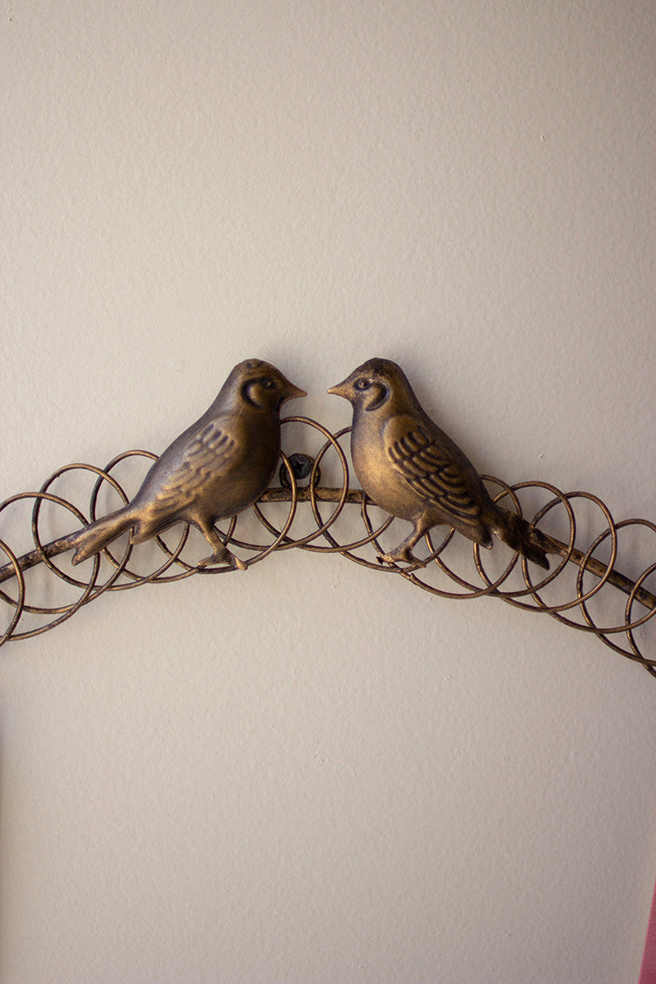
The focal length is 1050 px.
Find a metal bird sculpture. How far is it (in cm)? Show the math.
Position in the image: (207, 467)
Endpoints: (79, 562), (290, 383)
Apparent size = √((290 − 79)² + (562 − 383)²) = 277 px
Real size ≈ 10.0 cm
Depth = focal length × real size ÷ apparent size = 1050 × 10.0 ÷ 277 = 37.9 cm
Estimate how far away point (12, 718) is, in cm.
41.5
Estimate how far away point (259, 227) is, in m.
0.405
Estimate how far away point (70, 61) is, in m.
0.395
